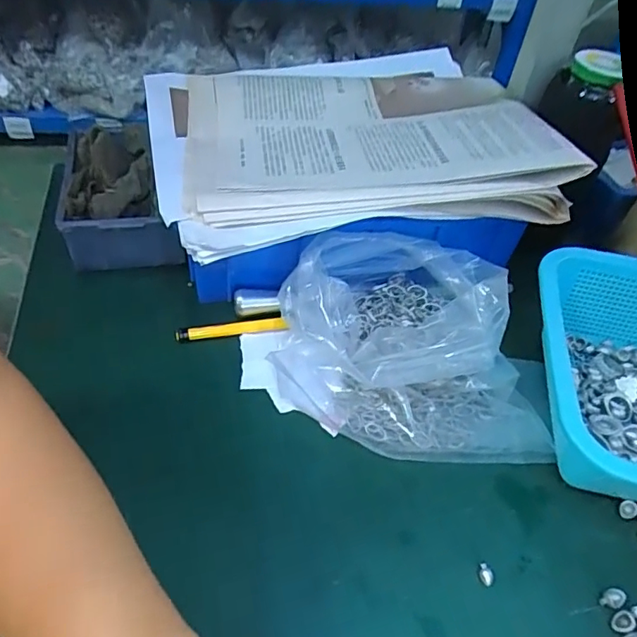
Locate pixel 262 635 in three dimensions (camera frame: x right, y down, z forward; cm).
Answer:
(-2.9, 16.3, 27.0)

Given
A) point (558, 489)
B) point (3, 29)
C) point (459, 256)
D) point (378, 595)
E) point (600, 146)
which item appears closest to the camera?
point (378, 595)

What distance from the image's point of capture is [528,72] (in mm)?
441

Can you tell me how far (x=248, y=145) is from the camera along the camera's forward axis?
390mm

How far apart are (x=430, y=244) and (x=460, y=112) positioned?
0.116 metres

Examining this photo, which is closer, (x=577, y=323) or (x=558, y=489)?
(x=558, y=489)

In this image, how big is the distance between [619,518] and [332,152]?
31.0 centimetres

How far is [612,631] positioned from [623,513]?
0.239 ft

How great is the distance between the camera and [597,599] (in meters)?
0.301

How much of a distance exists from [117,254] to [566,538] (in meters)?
0.384

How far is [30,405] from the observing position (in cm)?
25.7

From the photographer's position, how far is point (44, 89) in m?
2.135

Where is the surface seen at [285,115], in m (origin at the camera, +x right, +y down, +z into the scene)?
(-0.026, -0.160, 0.415)

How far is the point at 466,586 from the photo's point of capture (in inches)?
11.73

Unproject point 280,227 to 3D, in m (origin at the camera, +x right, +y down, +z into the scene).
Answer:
(-0.025, -0.058, 0.340)

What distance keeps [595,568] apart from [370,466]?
0.144 metres

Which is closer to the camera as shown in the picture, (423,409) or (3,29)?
(423,409)

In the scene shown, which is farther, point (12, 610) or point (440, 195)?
point (440, 195)

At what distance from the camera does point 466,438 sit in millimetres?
356

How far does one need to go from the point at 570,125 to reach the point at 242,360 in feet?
1.079

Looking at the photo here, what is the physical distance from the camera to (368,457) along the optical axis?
34.8 centimetres

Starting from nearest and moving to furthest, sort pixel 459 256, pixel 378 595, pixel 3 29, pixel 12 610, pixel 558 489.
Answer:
pixel 12 610
pixel 378 595
pixel 558 489
pixel 459 256
pixel 3 29

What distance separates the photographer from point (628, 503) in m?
0.336
